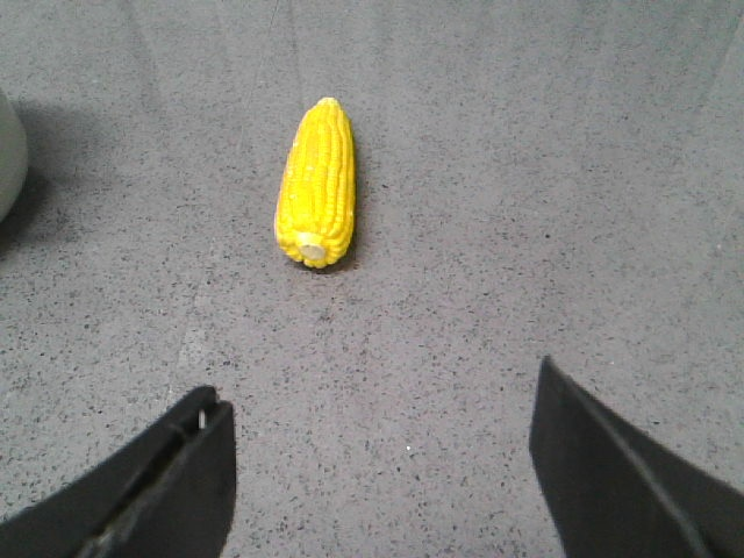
Would a 1 inch slot accommodate the corn widthwise?
Answer: No.
